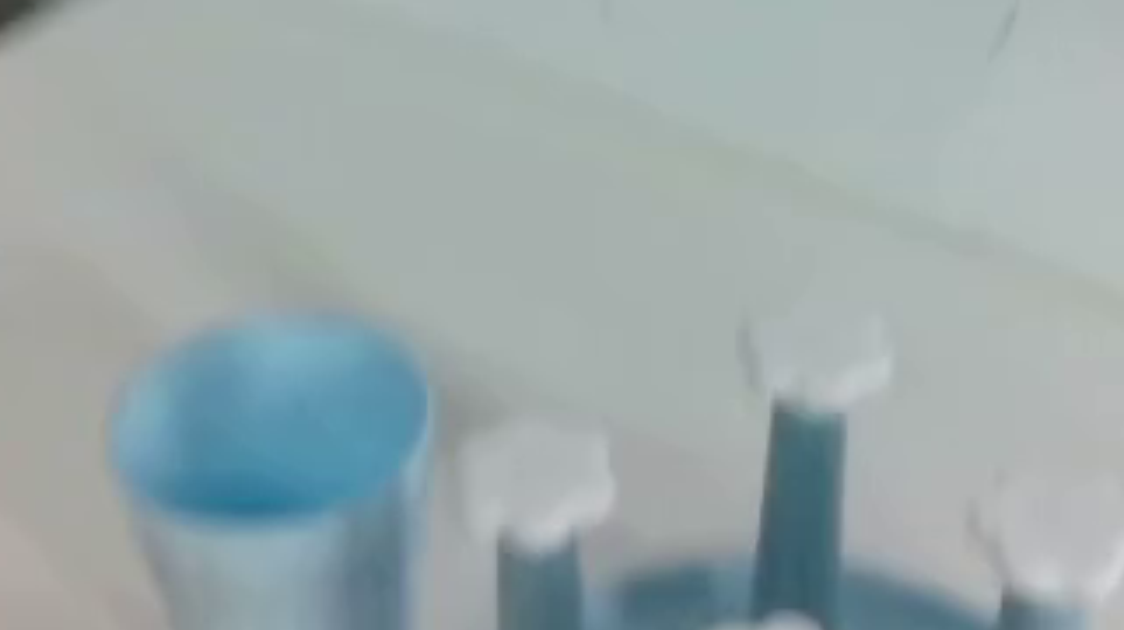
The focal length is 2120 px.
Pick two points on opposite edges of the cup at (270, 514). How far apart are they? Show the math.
True size ≈ 6.6 cm
Opposite edges: (134, 514), (421, 514)
Apparent size = 421 − 134 = 287 px
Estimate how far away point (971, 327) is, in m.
0.67
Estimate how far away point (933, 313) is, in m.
0.67
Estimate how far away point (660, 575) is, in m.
0.58
